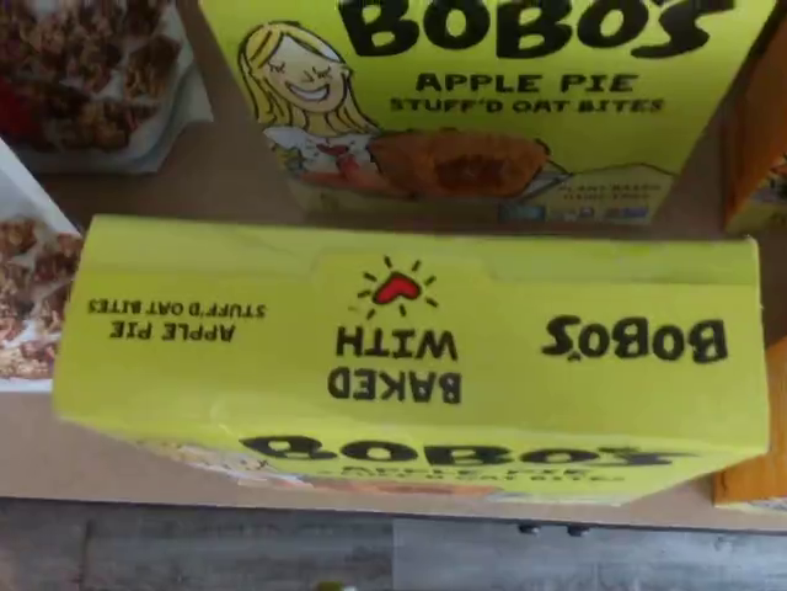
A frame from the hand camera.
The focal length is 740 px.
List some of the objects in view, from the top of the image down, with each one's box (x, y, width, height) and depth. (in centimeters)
- yellow-green snack box: [202, 0, 573, 223]; 24.2 cm
- white granola box: [0, 0, 212, 174]; 29.5 cm
- orange box: [724, 18, 63, 215]; 28.5 cm
- white granola box: [0, 140, 82, 253]; 24.1 cm
- yellow-green snack box: [54, 217, 715, 287]; 15.7 cm

